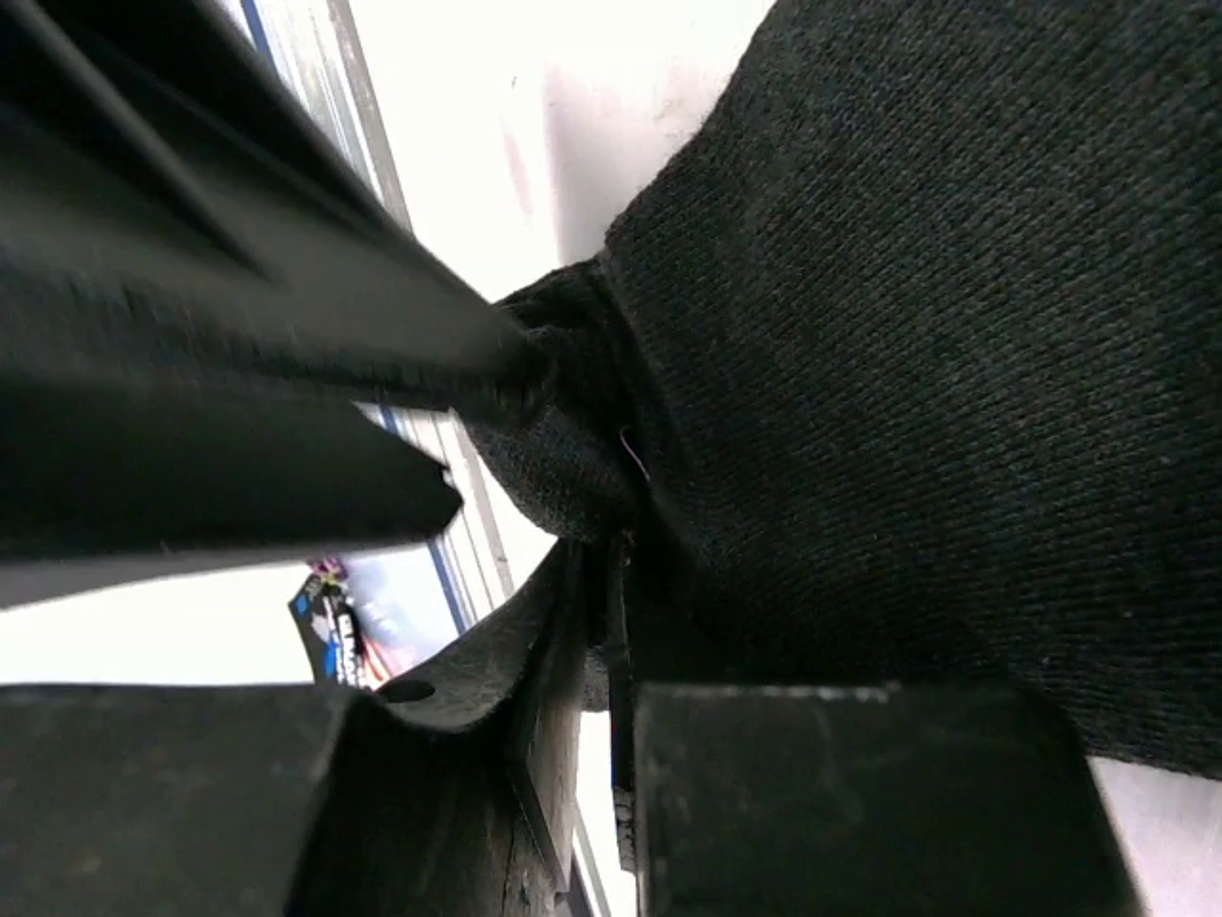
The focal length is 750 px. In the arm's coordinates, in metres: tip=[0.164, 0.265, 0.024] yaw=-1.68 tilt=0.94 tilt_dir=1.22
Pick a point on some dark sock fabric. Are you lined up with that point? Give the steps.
Dark sock fabric: pixel (898, 333)
Going straight down, the gripper lands at: (599, 547)
Gap right in the image ~ 0.046 m
Gap up in the image ~ 0.066 m
Image right, in the arm's axes = (cos(yaw), sin(yaw)) = (cos(-1.68), sin(-1.68)) = (-0.109, -0.994)
Image up, in the arm's axes = (-sin(yaw), cos(yaw)) = (0.994, -0.109)
Move = gap right * image right + gap up * image up = 0.046 * (-0.109, -0.994) + 0.066 * (0.994, -0.109) = (0.061, -0.053) m
New position = tip + move = (0.164, 0.265) + (0.061, -0.053) = (0.225, 0.212) m
Length of the move = sqrt(0.061**2 + (-0.053)**2) = 0.081 m
Lined up (within 0.02 m)? 0.081 >= 0.02, so no
